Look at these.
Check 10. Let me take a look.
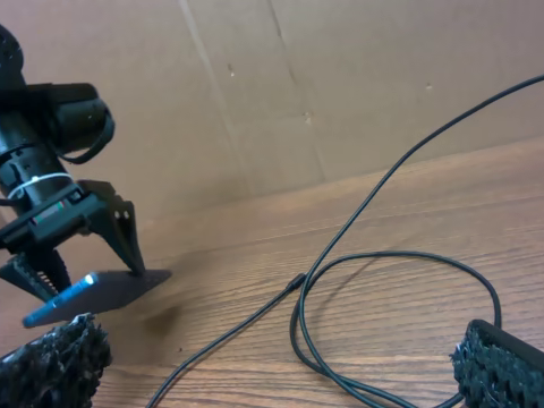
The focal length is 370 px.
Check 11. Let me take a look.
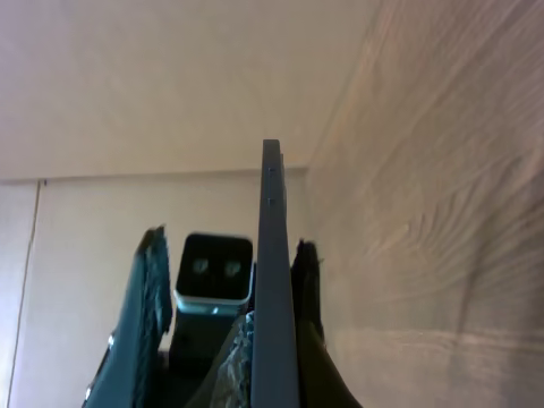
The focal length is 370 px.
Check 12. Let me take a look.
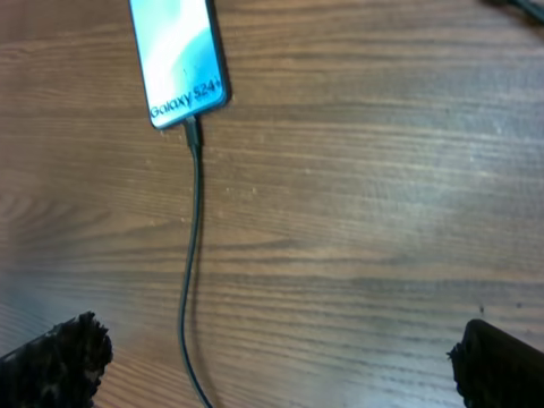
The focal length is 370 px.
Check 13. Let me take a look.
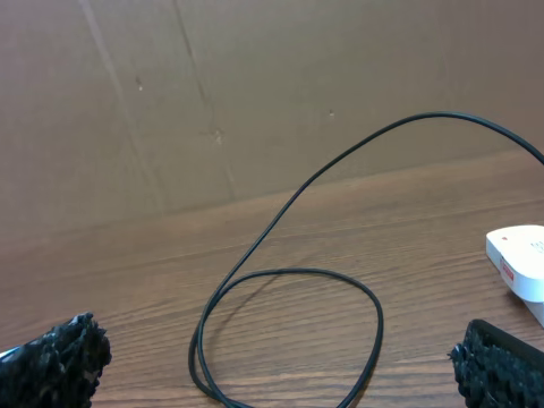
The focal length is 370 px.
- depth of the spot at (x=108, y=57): 58.0 cm
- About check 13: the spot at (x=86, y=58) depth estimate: 58.5 cm
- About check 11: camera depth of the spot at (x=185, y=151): 78.0 cm
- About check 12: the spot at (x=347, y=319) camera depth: 23.5 cm
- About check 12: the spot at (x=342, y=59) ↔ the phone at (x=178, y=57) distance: 12.9 cm
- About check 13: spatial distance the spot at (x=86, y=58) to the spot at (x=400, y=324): 58.9 cm
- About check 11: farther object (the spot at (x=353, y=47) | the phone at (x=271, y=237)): the spot at (x=353, y=47)
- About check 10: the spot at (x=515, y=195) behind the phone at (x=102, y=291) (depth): 9.6 cm
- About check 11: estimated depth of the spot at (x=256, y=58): 51.2 cm
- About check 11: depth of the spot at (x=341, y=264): 69.2 cm
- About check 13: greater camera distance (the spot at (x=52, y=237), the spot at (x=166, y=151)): the spot at (x=52, y=237)
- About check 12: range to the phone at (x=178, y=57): 28.3 cm
